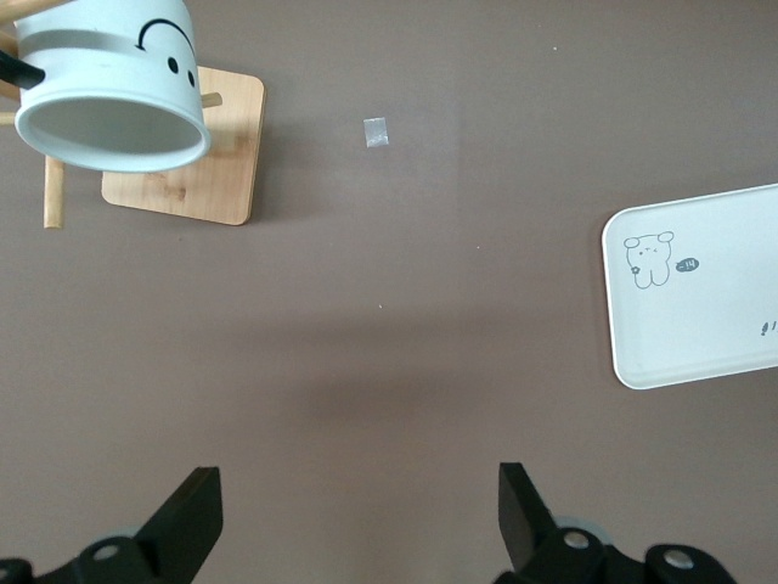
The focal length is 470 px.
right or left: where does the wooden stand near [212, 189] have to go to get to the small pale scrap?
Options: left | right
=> right
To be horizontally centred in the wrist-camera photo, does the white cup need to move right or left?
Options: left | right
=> right
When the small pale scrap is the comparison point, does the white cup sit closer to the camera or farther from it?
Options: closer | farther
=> closer
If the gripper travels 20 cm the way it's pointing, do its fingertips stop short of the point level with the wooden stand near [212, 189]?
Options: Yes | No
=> Yes
